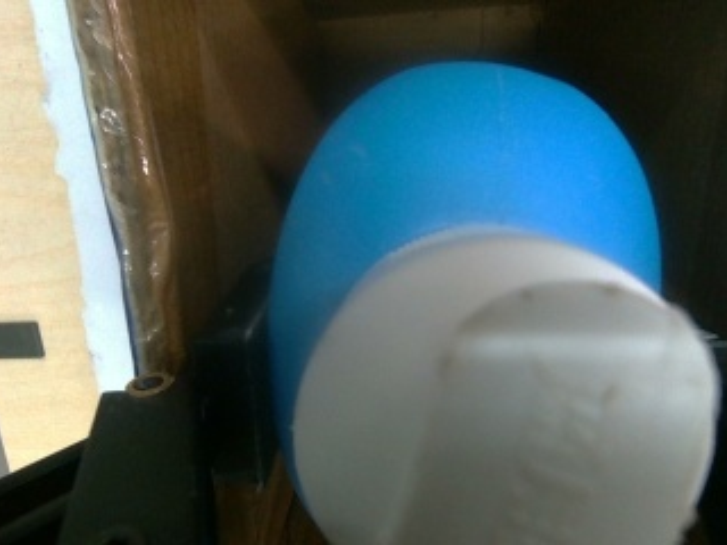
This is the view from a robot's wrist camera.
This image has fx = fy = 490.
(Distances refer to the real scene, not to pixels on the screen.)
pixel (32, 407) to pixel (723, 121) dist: 34.4 centimeters
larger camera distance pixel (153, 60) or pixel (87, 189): pixel (87, 189)
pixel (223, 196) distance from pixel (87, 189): 18.3 centimeters
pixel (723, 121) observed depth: 8.7 centimeters
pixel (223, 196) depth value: 9.0 centimeters
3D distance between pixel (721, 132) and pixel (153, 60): 9.8 centimeters
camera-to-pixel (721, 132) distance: 8.8 centimeters
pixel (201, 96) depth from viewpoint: 8.7 centimeters
